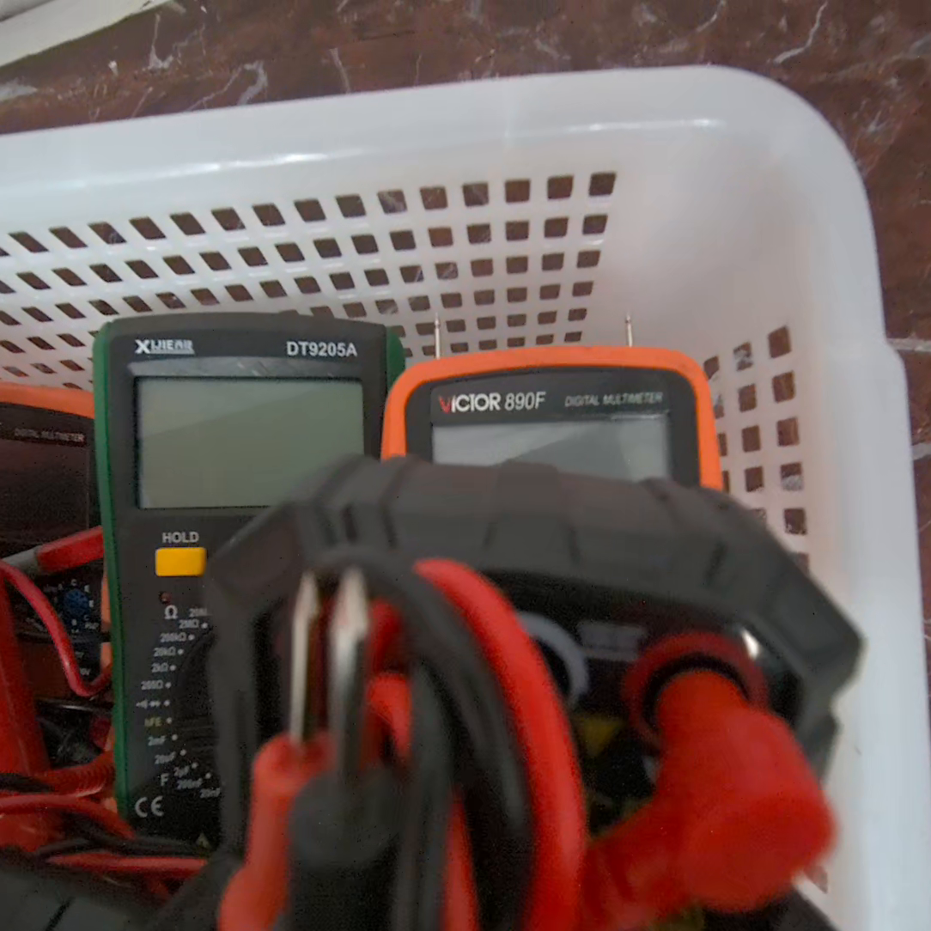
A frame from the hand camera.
How far are you from the orange meter @ (556, 402)? Measure from the fingertips.
[A] 6 centimeters
[B] 19 centimeters
[C] 13 centimeters
[D] 9 centimeters
[D] 9 centimeters
